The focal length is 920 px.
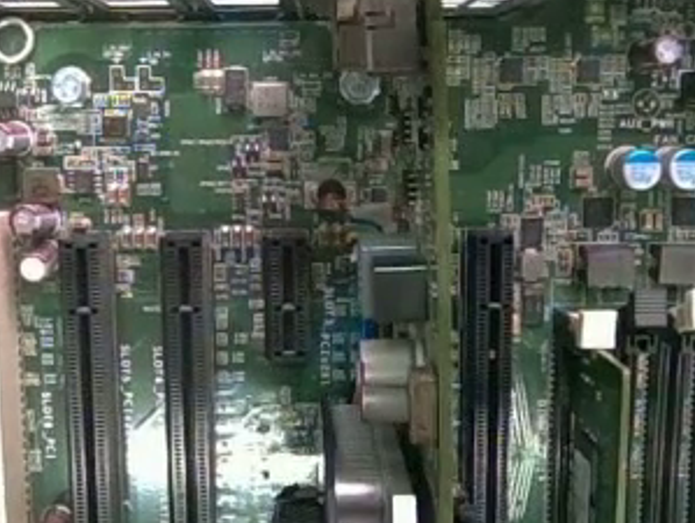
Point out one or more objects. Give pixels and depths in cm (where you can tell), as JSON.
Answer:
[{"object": "gpu", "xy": [377, 435]}, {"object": "motherboard", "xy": [180, 156], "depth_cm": 18.6}]

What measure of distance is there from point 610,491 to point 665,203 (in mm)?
60

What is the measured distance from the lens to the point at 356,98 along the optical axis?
7.27 inches

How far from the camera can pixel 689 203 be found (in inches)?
7.54

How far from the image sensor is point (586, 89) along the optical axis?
18.8cm

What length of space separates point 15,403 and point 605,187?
130mm

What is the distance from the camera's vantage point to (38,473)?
0.19 meters

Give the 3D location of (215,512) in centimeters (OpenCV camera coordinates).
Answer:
(-2.8, 5.4, 19.7)

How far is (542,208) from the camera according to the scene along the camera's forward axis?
19.1 centimetres

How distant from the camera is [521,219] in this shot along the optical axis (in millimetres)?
191

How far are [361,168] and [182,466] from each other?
73mm

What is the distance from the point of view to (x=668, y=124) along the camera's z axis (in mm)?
189

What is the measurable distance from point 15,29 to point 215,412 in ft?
0.29

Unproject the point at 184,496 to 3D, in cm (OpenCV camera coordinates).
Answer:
(-3.5, 5.0, 19.5)

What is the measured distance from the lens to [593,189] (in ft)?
0.62
